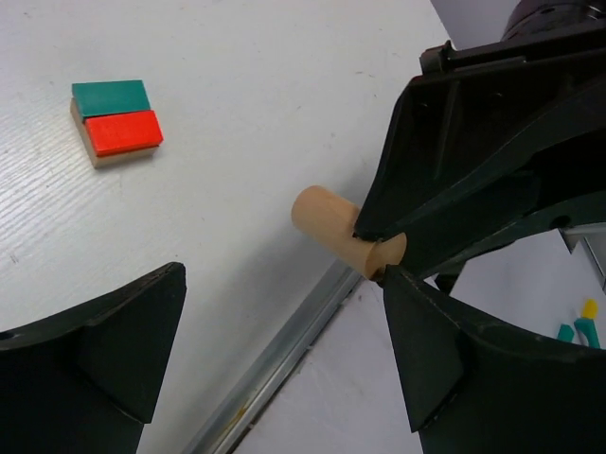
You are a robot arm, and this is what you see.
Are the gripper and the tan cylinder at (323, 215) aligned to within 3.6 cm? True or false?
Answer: true
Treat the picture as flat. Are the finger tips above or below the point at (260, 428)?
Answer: above
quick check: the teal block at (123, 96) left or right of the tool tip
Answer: left
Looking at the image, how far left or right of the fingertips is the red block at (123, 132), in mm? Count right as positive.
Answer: -126
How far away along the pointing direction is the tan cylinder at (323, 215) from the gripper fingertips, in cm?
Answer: 2.7
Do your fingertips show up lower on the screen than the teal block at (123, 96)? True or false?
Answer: true
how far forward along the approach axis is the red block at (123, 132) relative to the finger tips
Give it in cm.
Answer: 15.1
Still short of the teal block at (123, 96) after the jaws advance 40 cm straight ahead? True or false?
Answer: false
